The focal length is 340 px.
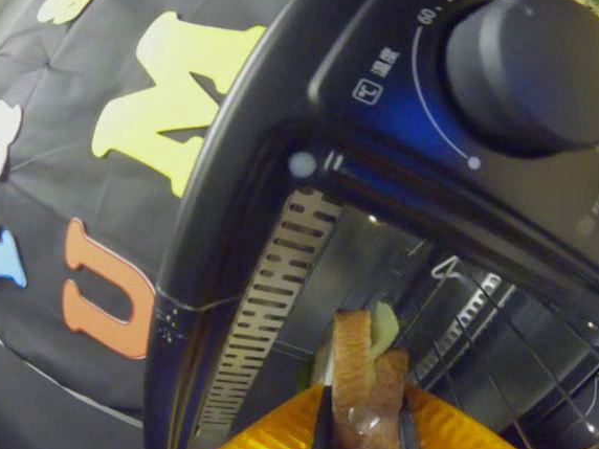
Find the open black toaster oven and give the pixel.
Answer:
(417, 185)

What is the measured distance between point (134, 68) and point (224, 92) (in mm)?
244

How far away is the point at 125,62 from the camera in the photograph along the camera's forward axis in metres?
0.548

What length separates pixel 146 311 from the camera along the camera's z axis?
2.046 ft

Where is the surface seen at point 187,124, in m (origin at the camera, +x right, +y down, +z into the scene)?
(-0.201, -0.201, 0.543)

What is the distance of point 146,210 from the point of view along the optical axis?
1.929 ft

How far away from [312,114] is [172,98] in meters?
0.580

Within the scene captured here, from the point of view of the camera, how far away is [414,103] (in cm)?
6.7

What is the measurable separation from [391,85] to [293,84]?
0.021 m

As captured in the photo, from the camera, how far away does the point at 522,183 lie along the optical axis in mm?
69

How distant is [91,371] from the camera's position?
26.60 inches

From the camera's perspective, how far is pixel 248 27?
1.598 ft

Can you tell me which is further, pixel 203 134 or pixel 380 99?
pixel 203 134

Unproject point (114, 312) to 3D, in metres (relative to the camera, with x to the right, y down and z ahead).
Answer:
(-0.421, 0.205, 0.639)

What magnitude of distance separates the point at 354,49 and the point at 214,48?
1.875 feet

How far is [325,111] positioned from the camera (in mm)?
69

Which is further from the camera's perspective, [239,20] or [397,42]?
[239,20]

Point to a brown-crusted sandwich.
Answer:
[364, 393]

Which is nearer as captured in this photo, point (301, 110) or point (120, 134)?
point (301, 110)
